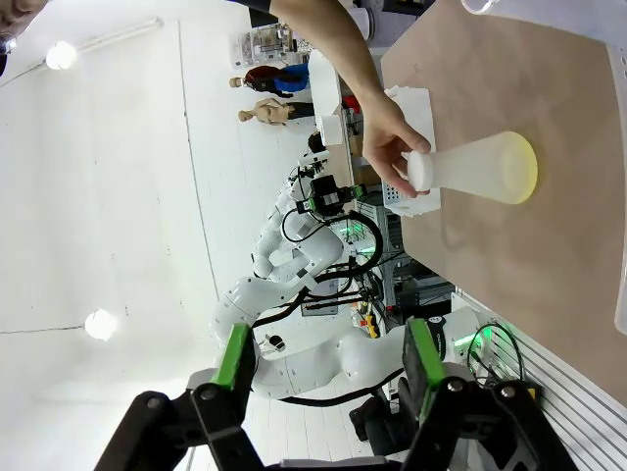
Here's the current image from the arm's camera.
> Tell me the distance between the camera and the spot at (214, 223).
14.0 feet
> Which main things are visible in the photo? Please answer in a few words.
Robot arms, a hand, a conical container, a table, lights
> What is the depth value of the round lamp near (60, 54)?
10.7 feet
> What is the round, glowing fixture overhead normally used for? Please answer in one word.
Lighting
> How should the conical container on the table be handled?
It should be gripped firmly and kept upright to avoid spilling any contents.
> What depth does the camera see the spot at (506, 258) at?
1.7 feet
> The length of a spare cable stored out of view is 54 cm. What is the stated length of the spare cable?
The stated length of the spare cable is 54 cm.
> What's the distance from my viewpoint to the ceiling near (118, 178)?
13.1 feet
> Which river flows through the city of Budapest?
The Danube flows through Budapest.
